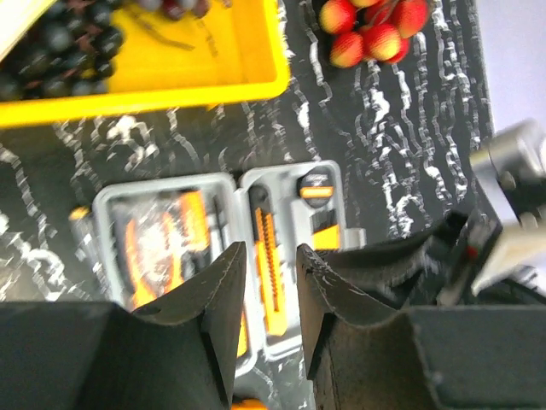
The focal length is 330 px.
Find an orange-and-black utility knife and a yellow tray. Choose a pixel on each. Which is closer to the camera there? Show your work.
Orange-and-black utility knife: pixel (268, 262), depth ≈ 34.3 cm
Yellow tray: pixel (158, 76), depth ≈ 30.0 cm
Depths: 30.0 < 34.3
Closer: yellow tray
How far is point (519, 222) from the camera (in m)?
0.150
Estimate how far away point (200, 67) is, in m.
0.318
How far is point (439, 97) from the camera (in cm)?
49.9
